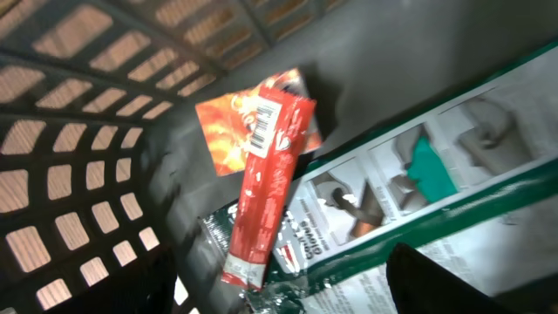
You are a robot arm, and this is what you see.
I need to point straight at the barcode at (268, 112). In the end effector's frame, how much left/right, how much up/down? Left by 0.7 centimetres, then up by 2.4 centimetres.
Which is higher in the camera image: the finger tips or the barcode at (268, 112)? The barcode at (268, 112).
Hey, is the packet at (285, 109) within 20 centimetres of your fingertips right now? Yes.
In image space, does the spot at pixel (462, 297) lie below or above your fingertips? Below.
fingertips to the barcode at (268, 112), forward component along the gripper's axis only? 8.8 centimetres.
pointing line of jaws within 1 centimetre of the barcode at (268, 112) No.
